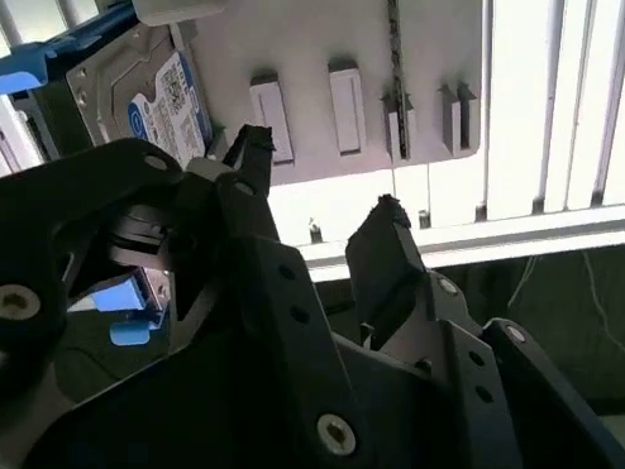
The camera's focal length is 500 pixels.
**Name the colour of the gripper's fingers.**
Black

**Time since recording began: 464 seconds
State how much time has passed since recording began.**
464 seconds

**At what distance from the camera does pixel [372, 81] appear? Answer in m. Just the number.**
0.301

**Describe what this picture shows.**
A dark two-fingered gripper is held over a grey slotted holder on a bright ribbed surface, with what looks like a hard drive at the left.

**Figure out the depth difference between pixel [564, 248] and the closer pixel [452, 24]
Answer in m. Just the number.**
0.095

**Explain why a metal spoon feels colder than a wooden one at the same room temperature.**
Metal conducts heat away from your hand faster than wood does.

**Work out how far the point located at [137, 92] is from the camera's viewpoint. Answer in m. Just the number.**
0.200

